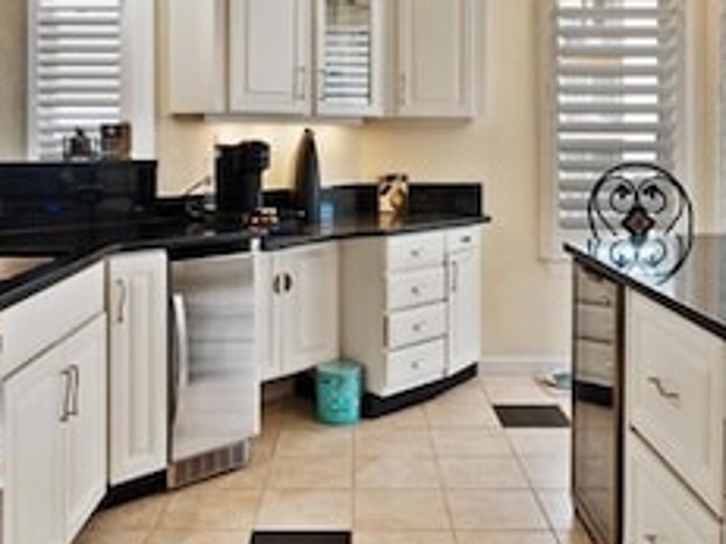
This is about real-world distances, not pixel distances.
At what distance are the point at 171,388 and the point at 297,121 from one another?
1573 millimetres

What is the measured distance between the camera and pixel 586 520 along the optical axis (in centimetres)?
285

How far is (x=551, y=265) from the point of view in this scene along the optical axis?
4.82 m

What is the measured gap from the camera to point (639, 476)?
2301mm

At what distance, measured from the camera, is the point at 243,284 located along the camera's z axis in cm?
327

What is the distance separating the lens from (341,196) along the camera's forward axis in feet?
14.9

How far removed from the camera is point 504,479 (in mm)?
3355

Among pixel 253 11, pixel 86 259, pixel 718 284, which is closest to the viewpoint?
pixel 718 284

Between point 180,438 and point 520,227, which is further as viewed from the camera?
point 520,227

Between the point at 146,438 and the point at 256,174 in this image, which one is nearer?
the point at 146,438

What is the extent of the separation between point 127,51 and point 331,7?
1.06 metres

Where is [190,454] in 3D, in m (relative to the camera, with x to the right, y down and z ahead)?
(-0.64, 0.65, 3.25)

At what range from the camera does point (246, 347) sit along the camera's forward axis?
132 inches

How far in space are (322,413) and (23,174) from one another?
68.1 inches

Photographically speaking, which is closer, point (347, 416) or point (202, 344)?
point (202, 344)

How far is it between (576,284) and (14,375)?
5.64ft

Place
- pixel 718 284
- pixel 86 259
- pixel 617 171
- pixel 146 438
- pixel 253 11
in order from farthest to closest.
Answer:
pixel 617 171, pixel 253 11, pixel 146 438, pixel 86 259, pixel 718 284

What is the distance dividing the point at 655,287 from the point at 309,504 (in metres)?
1.59

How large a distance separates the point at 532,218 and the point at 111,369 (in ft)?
8.93

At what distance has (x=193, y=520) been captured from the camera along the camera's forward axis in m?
3.01

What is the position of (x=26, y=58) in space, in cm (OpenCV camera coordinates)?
(-135, -87, 326)

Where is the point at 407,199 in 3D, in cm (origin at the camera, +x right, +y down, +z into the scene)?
(25, -43, 466)

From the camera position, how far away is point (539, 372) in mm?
4871
